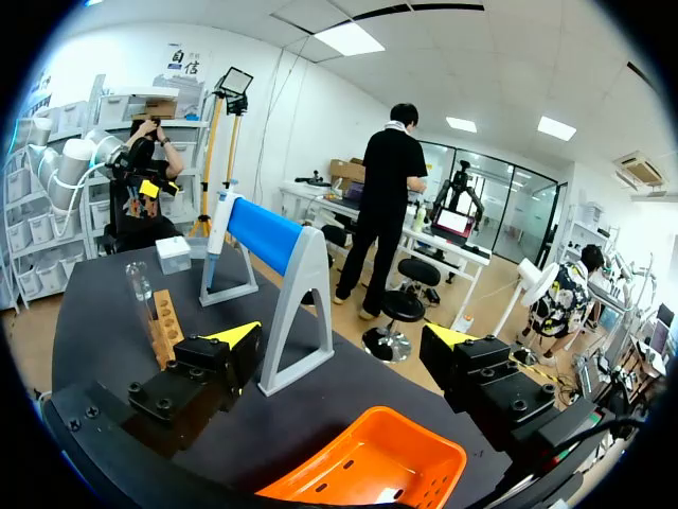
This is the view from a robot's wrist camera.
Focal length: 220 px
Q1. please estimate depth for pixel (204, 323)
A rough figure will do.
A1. around 402 mm

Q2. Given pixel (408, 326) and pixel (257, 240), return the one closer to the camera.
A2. pixel (257, 240)

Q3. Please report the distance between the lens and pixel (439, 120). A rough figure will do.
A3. around 3893 mm

